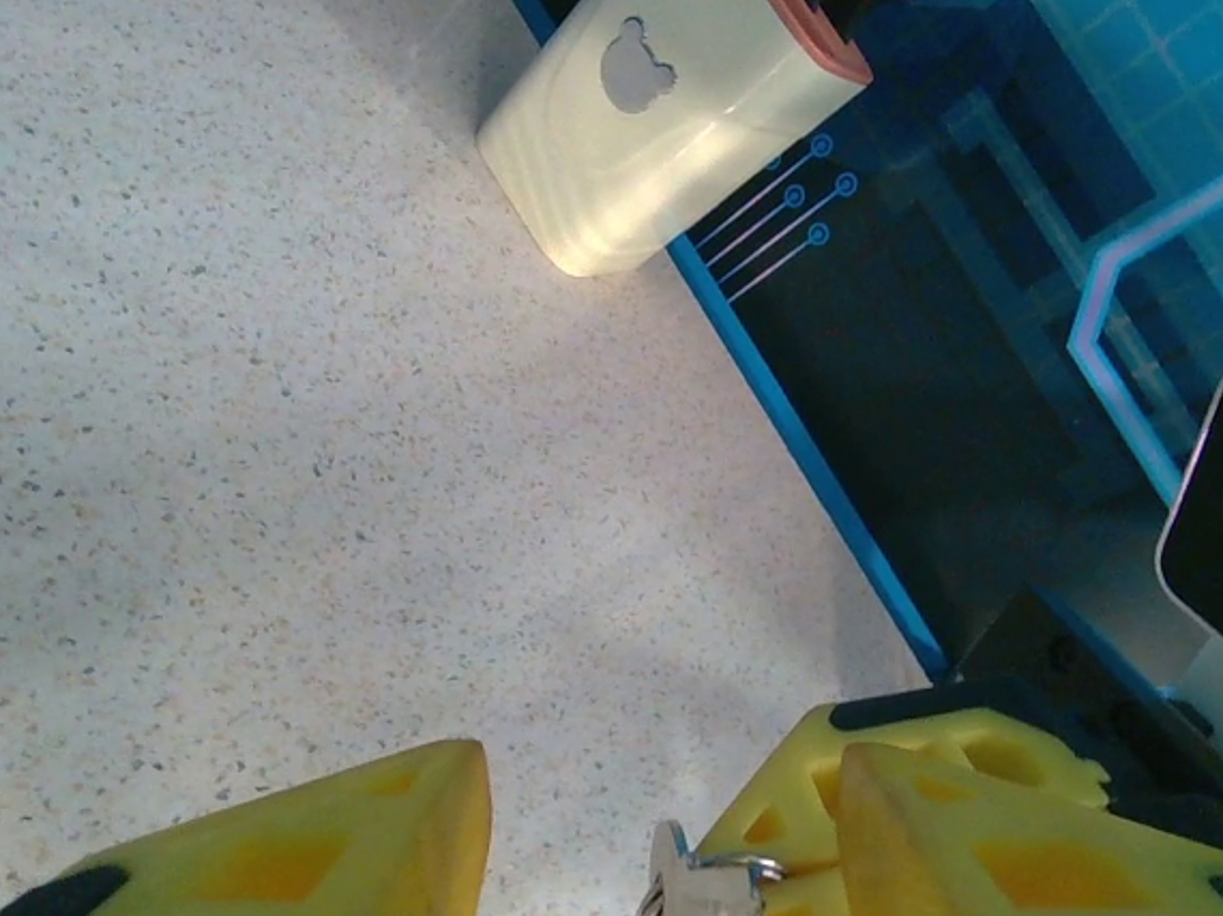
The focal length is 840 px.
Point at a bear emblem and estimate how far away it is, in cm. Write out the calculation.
Position in the image: (636, 65)
Edges: (614, 42), (652, 101)
Span in pixels = √((652 - 614)² + (101 - 42)²) = 70 px
Real span ≈ 4.0 cm
Depth = focal length × real span / span in pixels = 840 × 4.0 / 70 = 48.0 cm
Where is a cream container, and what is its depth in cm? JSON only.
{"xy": [704, 157], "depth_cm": 47.9}
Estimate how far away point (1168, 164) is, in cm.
54.6
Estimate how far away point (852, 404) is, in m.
0.694
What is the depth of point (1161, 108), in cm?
53.9
